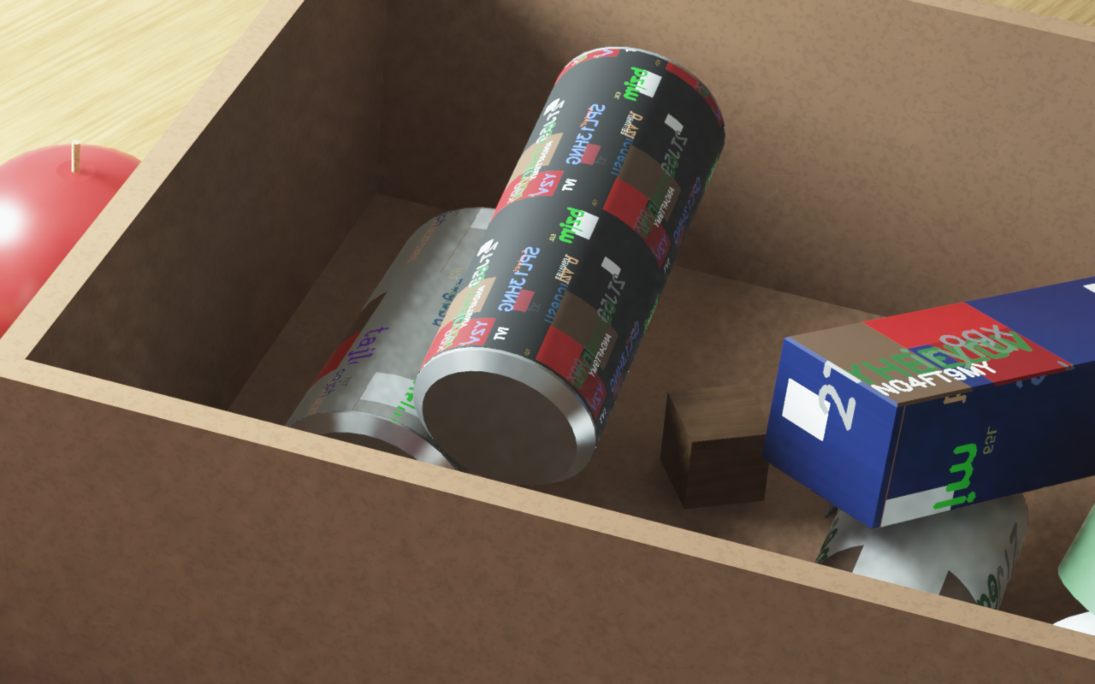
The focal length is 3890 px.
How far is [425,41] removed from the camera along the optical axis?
4.139ft

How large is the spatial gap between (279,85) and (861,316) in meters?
0.216

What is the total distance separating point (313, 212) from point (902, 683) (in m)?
0.338

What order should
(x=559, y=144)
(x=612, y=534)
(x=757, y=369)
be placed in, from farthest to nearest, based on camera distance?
(x=757, y=369), (x=559, y=144), (x=612, y=534)

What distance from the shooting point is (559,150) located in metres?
1.107

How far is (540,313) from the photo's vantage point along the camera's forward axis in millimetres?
1062

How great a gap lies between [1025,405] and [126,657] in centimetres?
25.6

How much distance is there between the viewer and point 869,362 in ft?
3.492

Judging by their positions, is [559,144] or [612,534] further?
[559,144]

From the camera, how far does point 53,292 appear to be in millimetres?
1037

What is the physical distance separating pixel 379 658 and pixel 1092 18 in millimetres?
527

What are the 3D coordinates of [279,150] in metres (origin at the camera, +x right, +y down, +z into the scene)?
(-0.082, -0.058, 1.183)

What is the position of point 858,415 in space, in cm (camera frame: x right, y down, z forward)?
(8.4, 2.0, 105.4)

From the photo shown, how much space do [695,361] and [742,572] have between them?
10.92 inches

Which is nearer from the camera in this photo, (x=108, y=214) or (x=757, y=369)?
(x=108, y=214)

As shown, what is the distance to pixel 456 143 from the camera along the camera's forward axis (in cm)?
127.9

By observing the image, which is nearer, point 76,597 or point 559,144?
point 76,597

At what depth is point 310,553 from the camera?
1.004 metres

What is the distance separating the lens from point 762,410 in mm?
1216

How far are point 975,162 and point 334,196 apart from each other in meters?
0.206

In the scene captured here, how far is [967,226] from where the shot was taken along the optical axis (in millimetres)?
1234

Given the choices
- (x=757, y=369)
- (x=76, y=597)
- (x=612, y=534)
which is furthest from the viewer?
(x=757, y=369)

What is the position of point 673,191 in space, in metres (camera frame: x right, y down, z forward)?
(0.036, -0.043, 1.110)
